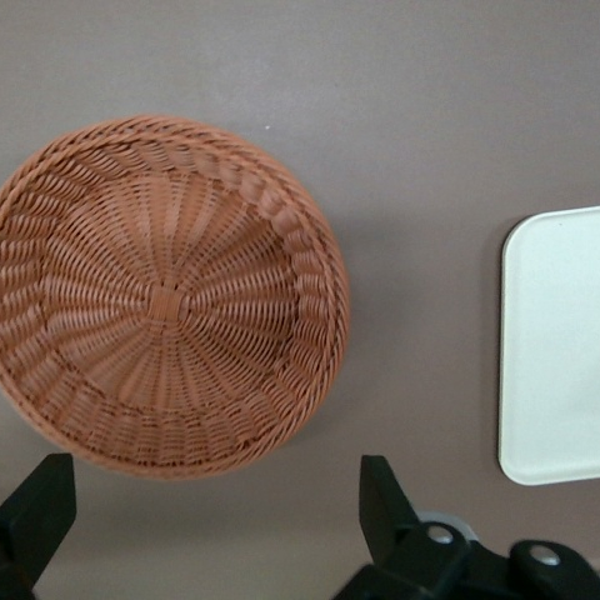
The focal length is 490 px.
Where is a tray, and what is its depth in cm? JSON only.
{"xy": [579, 338], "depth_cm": 43.7}
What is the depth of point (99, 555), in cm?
51.0
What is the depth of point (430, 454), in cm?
47.4
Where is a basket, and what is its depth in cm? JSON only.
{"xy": [160, 381], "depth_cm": 43.8}
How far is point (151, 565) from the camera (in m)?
0.514
